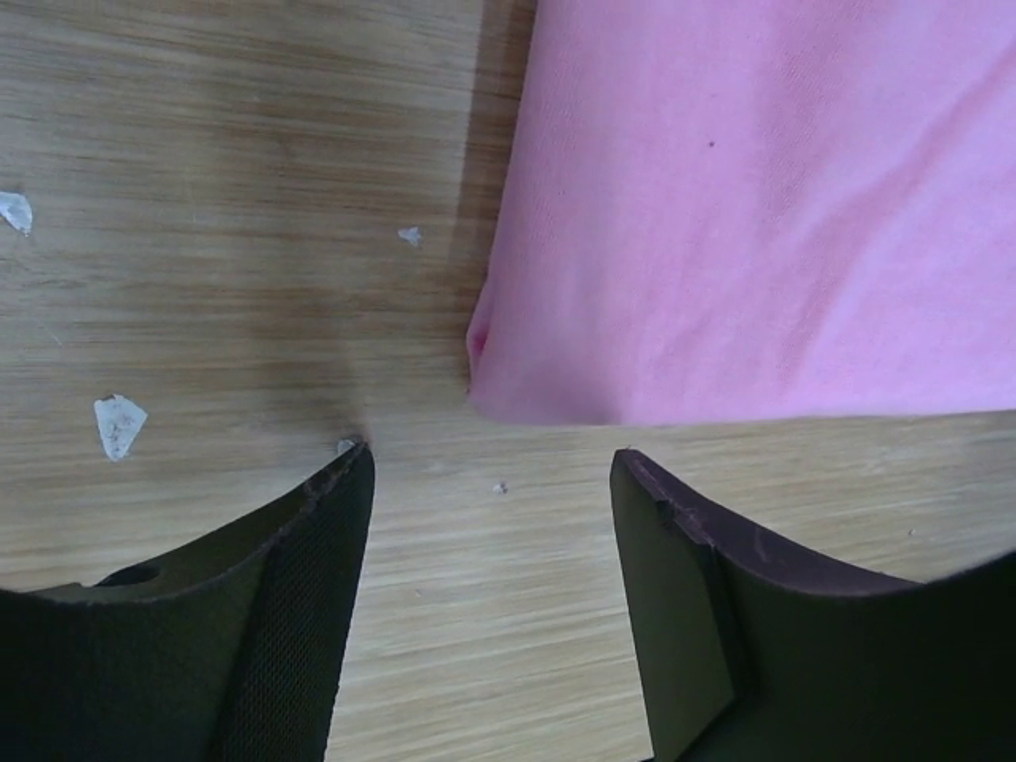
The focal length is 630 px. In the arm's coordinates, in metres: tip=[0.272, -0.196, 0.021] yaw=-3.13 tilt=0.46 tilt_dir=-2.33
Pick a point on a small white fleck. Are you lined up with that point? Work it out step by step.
Small white fleck: at (410, 234)
Spot straight below the gripper: (480, 433)
Offset right in the image ≈ -0.014 m
Offset up in the image ≈ 0.054 m
Image right, in the arm's axes = (cos(yaw), sin(yaw)) = (cos(-3.13), sin(-3.13)) = (-1.000, -0.012)
Image up, in the arm's axes = (-sin(yaw), cos(yaw)) = (0.012, -1.000)
Move = offset right × image right + offset up × image up = -0.014 × (-1.000, -0.012) + 0.054 × (0.012, -1.000) = (0.015, -0.054) m
Goal = tip + move = (0.272, -0.196) + (0.015, -0.054) = (0.287, -0.250) m
Distance to move = √(0.015² + (-0.054)²) = 0.056 m
Lined up (within 0.02 m)? 0.056 ≥ 0.02, so no
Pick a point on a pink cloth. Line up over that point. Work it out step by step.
Pink cloth: at (756, 223)
Spot straight below the gripper: (480, 433)
Offset right in the image ≈ 0.060 m
Offset up in the image ≈ 0.053 m
Image right, in the arm's axes = (cos(yaw), sin(yaw)) = (cos(-3.13), sin(-3.13)) = (-1.000, -0.012)
Image up, in the arm's axes = (-sin(yaw), cos(yaw)) = (0.012, -1.000)
Move = offset right × image right + offset up × image up = 0.060 × (-1.000, -0.012) + 0.053 × (0.012, -1.000) = (-0.059, -0.054) m
Goal = tip + move = (0.272, -0.196) + (-0.059, -0.054) = (0.213, -0.250) m
Distance to move = √((-0.059)² + (-0.054)²) = 0.080 m
Lined up already (within 0.02 m)? 0.080 ≥ 0.02, so no
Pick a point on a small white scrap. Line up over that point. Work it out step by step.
Small white scrap: at (121, 419)
Spot straight below the gripper: (480, 433)
Offset right in the image ≈ -0.077 m
Offset up in the image ≈ 0.021 m
Image right, in the arm's axes = (cos(yaw), sin(yaw)) = (cos(-3.13), sin(-3.13)) = (-1.000, -0.012)
Image up, in the arm's axes = (-sin(yaw), cos(yaw)) = (0.012, -1.000)
Move = offset right × image right + offset up × image up = -0.077 × (-1.000, -0.012) + 0.021 × (0.012, -1.000) = (0.077, -0.020) m
Goal = tip + move = (0.272, -0.196) + (0.077, -0.020) = (0.349, -0.216) m
Distance to move = √(0.077² + (-0.020)²) = 0.080 m
Lined up already (within 0.02 m)? 0.080 ≥ 0.02, so no
